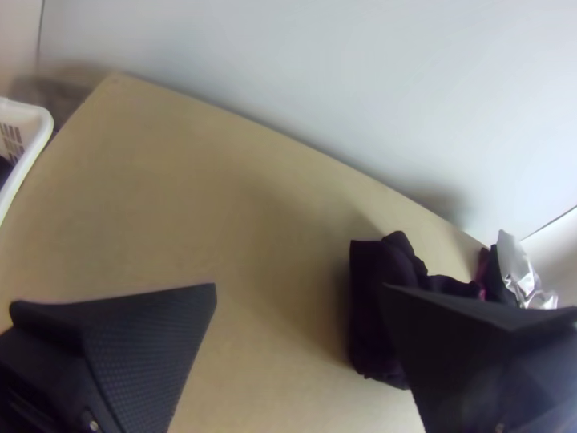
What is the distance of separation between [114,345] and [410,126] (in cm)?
67.5

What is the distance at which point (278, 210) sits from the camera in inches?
16.59

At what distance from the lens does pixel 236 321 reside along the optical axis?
0.310m

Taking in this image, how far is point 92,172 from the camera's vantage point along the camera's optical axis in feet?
0.995

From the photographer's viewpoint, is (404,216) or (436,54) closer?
(436,54)

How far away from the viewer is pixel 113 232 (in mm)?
287

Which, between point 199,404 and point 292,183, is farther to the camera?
point 292,183

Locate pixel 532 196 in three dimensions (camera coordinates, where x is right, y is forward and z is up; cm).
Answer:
(86.3, 69.4, 7.9)

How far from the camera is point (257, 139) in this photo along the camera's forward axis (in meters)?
0.476

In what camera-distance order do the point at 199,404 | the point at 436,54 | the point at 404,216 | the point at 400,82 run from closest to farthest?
the point at 199,404
the point at 436,54
the point at 400,82
the point at 404,216

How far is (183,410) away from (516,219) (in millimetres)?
1183

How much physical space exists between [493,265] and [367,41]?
2.132 feet

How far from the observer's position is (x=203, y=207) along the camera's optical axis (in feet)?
1.195

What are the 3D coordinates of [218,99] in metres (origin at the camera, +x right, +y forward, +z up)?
(-0.160, 0.574, 0.264)

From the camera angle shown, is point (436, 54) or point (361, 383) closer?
point (361, 383)

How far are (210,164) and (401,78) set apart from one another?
417mm

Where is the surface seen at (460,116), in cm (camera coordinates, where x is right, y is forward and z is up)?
(40.5, 53.4, 24.0)

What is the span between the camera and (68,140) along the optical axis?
0.301m

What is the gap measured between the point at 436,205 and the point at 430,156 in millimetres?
228

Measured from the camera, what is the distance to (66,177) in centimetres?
28.0

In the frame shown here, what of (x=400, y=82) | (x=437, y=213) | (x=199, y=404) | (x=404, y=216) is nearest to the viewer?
(x=199, y=404)

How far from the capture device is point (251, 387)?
0.276 metres

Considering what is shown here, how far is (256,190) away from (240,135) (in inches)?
4.46
